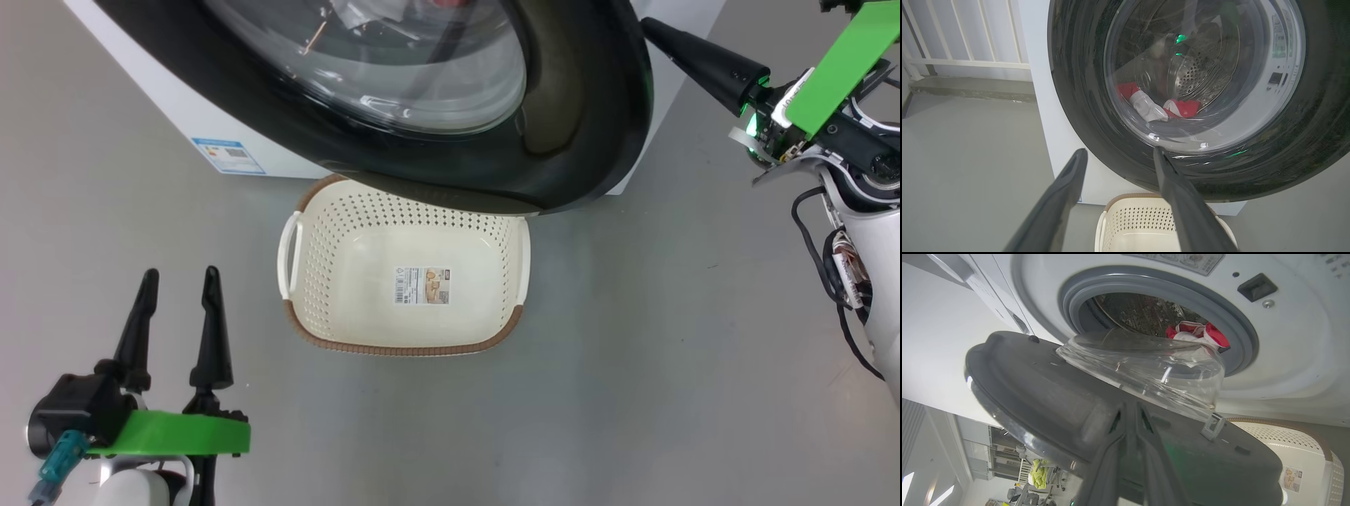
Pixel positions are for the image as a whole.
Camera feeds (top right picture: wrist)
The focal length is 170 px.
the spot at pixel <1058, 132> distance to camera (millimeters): 369
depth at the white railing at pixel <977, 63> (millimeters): 963
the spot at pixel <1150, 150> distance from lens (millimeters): 355
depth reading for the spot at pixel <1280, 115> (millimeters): 301
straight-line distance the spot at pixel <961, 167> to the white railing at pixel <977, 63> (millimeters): 681
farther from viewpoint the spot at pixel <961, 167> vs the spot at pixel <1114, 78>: spot at pixel <961, 167>
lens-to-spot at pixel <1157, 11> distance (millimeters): 292
